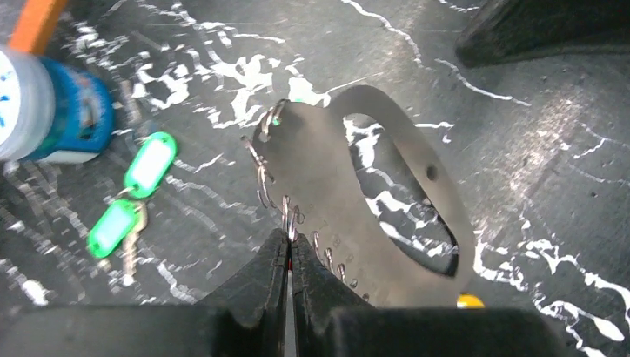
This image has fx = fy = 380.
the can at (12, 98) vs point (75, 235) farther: point (75, 235)
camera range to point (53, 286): 266 millimetres
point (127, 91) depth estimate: 251 millimetres
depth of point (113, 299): 256 millimetres
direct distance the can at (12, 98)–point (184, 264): 134 millimetres
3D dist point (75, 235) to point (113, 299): 55 millimetres
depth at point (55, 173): 264 millimetres
